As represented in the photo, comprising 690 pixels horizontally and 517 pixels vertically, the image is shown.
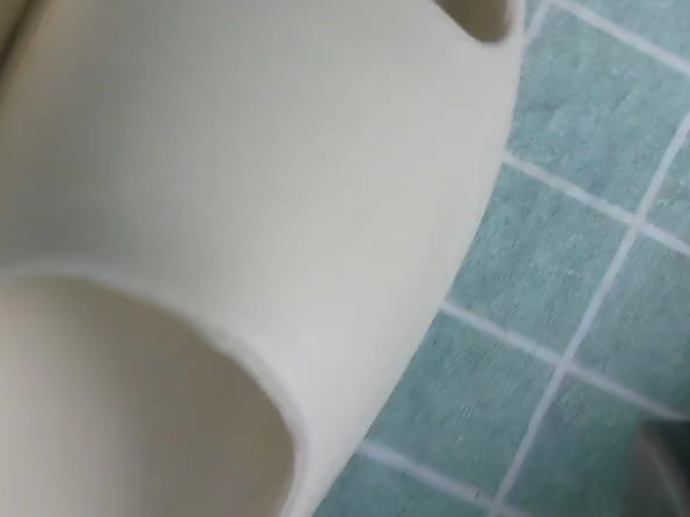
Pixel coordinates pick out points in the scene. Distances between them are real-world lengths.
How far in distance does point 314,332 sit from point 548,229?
109mm

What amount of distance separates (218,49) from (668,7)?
138mm

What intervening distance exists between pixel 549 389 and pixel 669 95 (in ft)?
0.265

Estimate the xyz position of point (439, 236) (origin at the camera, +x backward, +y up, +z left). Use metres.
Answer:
(-0.216, 0.005, -0.019)

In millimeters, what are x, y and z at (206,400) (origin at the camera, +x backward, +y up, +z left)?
(-231, -32, 31)

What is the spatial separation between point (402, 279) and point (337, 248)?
23 millimetres

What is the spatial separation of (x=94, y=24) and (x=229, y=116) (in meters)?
0.031

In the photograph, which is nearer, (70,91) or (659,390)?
(70,91)

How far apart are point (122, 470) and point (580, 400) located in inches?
4.67

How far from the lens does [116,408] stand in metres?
0.233

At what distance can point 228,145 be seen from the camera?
177mm

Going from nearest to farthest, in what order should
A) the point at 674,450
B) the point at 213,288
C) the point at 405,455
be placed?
the point at 674,450
the point at 213,288
the point at 405,455

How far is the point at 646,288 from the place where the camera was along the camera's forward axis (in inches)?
10.91

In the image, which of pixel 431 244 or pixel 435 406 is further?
pixel 435 406

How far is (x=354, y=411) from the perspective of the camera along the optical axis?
0.199 meters

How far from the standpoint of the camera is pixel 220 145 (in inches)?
6.95

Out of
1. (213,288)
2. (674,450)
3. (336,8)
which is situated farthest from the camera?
(336,8)

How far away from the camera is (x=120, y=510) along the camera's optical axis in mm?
234

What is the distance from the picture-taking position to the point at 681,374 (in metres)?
0.281

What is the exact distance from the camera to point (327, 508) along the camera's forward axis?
0.262 meters

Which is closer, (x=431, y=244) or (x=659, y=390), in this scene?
(x=431, y=244)

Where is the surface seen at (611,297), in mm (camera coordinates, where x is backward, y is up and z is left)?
(-275, -10, -68)

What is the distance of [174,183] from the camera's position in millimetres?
171
